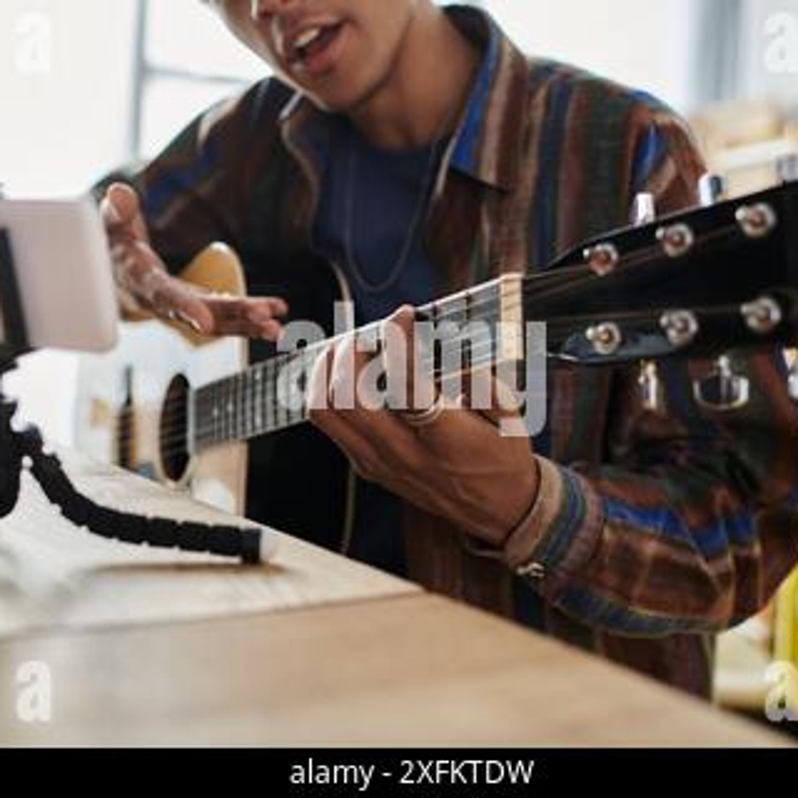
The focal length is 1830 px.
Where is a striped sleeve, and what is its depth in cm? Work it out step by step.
Position in the image: (677, 477)
Endpoints: (657, 632), (682, 123)
Size in the image = √((682 - 657)² + (632 - 123)²) = 510 px
True size ≈ 35.9 cm
Distance = focal length · true size / size in the image = 1830 · 35.9 / 510 = 128.8 cm
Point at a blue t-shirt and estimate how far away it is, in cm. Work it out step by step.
Position in the image: (375, 273)
Endpoints: (375, 148), (380, 567)
Size in the image = √((380 - 375)² + (567 - 148)²) = 419 px
True size ≈ 34.8 cm
Distance = focal length · true size / size in the image = 1830 · 34.8 / 419 = 152.0 cm
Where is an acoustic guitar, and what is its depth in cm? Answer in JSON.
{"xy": [579, 307], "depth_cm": 109.6}
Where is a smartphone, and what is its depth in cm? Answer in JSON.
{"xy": [38, 265], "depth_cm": 101.2}
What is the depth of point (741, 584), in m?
1.311
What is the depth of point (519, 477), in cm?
120.8
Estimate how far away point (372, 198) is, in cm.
154.4
